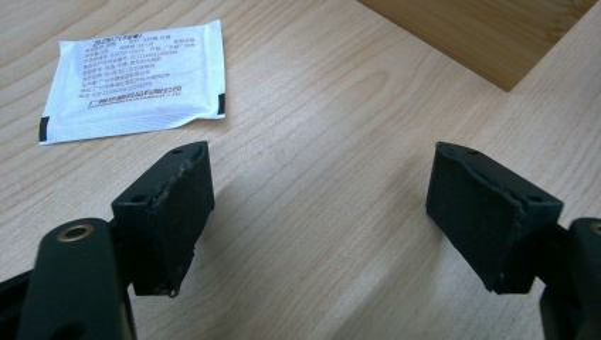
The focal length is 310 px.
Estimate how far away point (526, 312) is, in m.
0.09
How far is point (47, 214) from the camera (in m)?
0.10
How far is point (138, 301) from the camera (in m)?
0.09
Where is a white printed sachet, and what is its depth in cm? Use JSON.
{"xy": [138, 82], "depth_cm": 11.5}
